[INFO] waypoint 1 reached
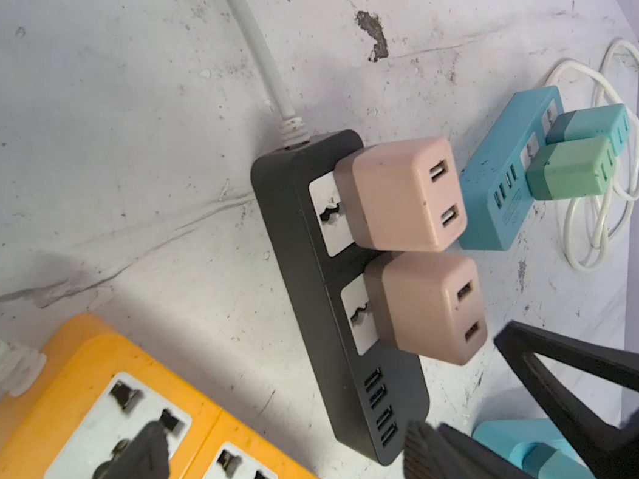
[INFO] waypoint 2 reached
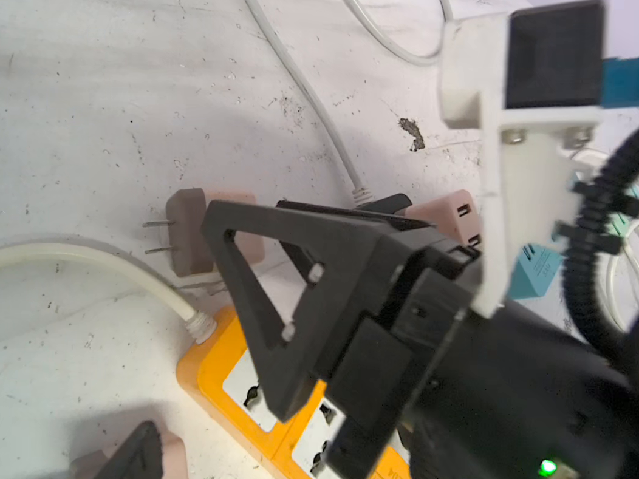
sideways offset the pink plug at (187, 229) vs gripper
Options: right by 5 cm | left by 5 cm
left by 5 cm
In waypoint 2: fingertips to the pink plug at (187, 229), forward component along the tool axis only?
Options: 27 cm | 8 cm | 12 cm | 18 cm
12 cm
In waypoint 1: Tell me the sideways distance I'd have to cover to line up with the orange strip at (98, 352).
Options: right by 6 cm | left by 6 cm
left by 6 cm
